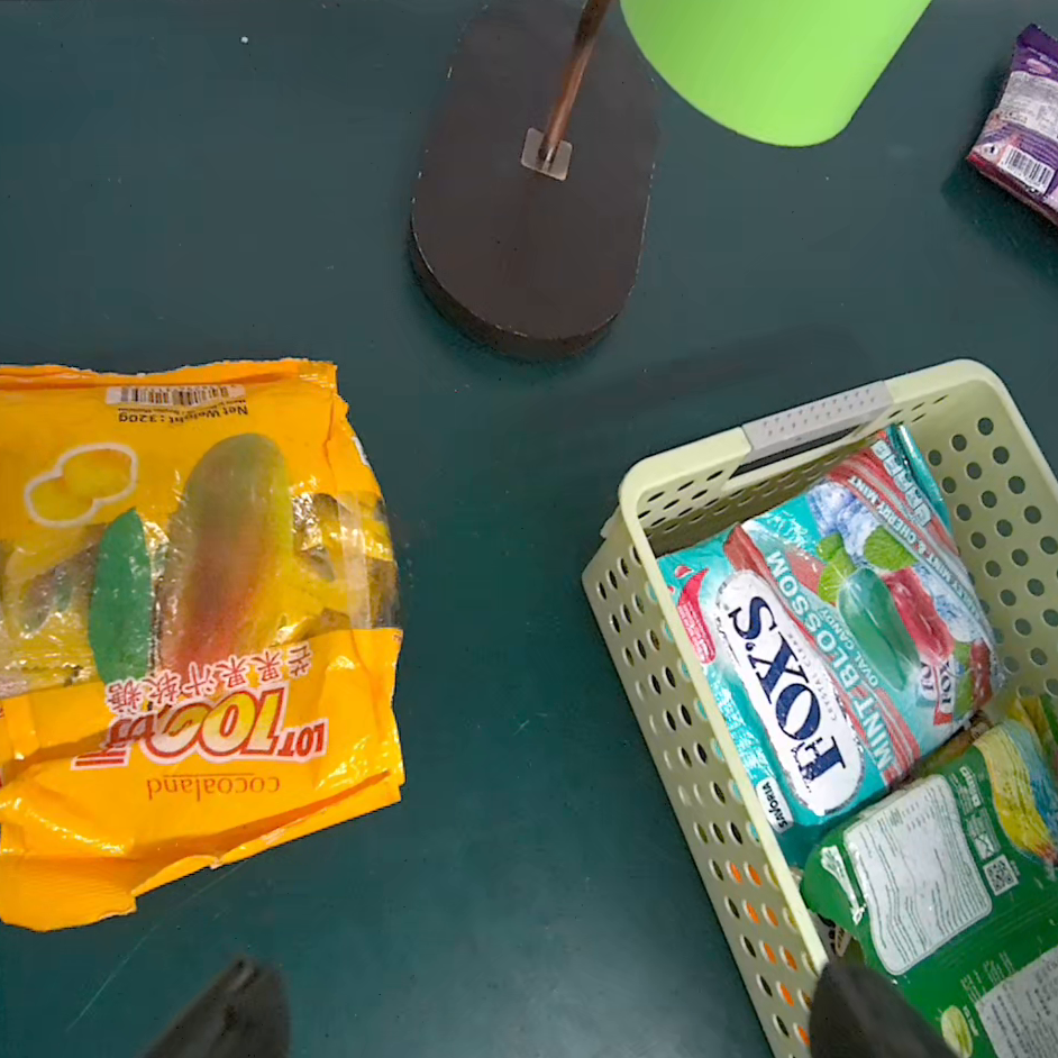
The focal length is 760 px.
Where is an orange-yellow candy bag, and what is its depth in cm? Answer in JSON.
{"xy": [170, 627], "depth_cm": 25.9}
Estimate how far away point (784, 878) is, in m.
0.251
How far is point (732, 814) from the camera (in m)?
0.278
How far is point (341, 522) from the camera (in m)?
0.273
